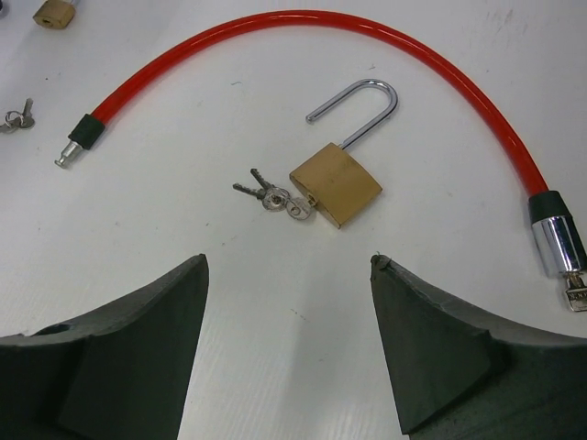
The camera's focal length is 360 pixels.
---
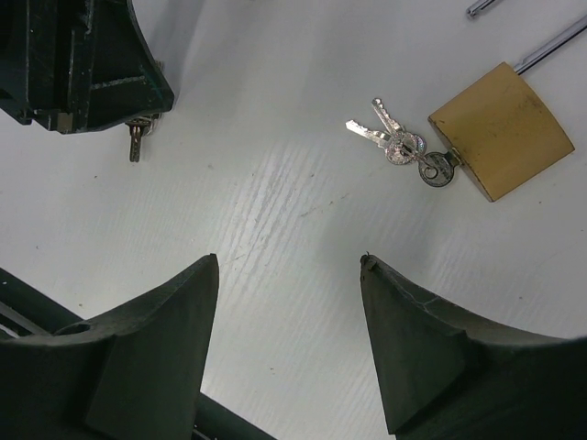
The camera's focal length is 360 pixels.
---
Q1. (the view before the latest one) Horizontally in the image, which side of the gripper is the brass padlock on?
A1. left

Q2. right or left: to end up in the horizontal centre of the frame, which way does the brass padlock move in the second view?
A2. left

